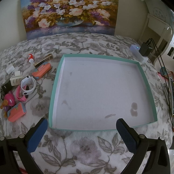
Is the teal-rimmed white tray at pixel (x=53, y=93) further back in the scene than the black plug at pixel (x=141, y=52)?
no
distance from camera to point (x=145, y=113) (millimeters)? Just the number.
203
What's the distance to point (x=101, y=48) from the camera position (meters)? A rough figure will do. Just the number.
0.34
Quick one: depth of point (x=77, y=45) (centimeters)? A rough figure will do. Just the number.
35
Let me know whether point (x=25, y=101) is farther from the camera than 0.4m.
no
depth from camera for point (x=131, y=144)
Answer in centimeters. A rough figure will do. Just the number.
6
